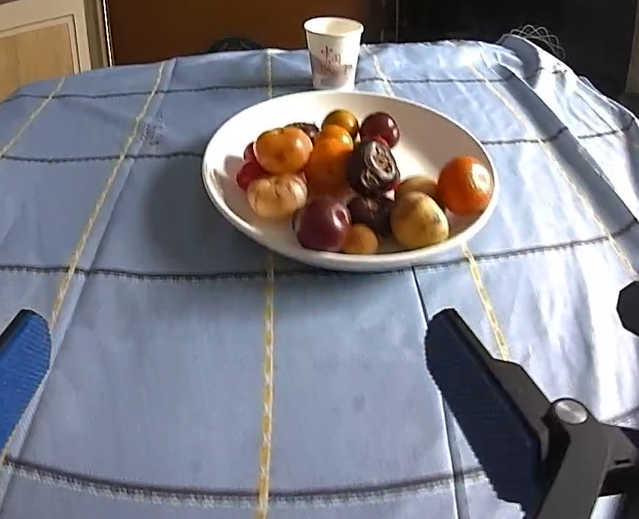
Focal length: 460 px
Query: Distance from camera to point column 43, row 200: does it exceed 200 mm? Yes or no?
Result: yes
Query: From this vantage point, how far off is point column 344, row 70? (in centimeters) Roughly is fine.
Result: 53 cm
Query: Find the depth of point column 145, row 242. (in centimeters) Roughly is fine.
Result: 36 cm
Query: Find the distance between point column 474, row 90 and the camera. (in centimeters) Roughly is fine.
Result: 58 cm
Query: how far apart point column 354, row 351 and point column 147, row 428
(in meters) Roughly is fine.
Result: 0.14 m
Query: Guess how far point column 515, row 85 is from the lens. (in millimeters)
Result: 587 mm
